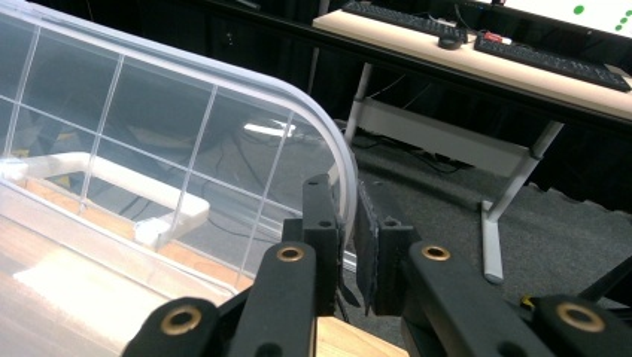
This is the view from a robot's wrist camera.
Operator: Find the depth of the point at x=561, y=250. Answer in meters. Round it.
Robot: The camera is 1.49 meters from the point at x=561, y=250.
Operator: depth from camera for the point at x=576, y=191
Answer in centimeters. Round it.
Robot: Roughly 180 centimeters from the viewpoint.
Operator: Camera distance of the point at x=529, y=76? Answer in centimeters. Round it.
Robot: It's 88 centimeters away.
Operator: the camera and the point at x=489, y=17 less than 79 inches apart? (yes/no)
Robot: yes
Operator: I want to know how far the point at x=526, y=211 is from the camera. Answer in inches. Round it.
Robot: Estimated at 66 inches.
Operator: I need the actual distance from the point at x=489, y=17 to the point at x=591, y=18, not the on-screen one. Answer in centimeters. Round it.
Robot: It's about 31 centimeters.
